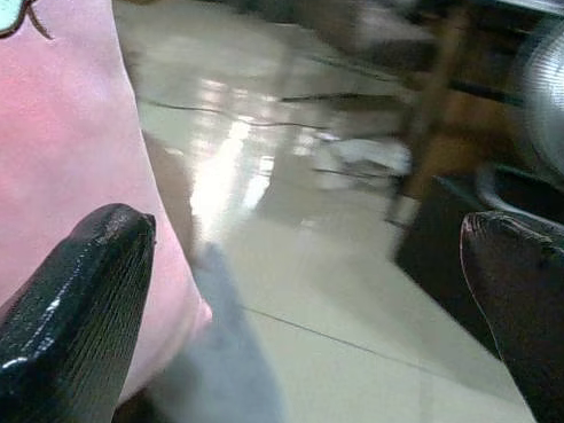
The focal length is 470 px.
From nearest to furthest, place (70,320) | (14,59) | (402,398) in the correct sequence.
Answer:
(70,320) → (14,59) → (402,398)

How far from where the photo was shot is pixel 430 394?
34.80 inches

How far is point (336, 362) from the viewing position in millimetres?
893

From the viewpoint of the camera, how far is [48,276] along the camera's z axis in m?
0.067

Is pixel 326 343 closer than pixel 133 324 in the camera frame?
No

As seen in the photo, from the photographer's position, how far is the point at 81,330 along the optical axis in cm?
6.5

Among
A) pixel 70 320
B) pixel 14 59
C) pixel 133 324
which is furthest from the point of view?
pixel 14 59

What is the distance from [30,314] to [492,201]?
92.2 centimetres

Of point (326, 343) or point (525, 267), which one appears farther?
point (326, 343)

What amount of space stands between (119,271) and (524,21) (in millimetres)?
1028

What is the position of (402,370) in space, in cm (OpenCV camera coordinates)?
(23.1, 30.4, 90.5)

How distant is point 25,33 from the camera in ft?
0.685

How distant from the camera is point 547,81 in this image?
0.794 metres

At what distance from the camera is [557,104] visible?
79.4cm

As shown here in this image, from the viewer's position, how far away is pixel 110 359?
7.7cm

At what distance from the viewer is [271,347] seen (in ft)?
2.900

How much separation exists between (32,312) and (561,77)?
918 mm

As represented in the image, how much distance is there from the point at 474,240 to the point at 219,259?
67.2 cm

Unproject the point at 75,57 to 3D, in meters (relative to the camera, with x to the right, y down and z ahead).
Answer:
(-0.106, -0.079, 0.232)

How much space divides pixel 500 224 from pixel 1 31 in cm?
21.6

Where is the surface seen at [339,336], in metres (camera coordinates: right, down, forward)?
(0.113, 0.245, 0.928)

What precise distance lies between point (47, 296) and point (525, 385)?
8.2 cm

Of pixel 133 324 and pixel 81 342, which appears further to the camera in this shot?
pixel 133 324
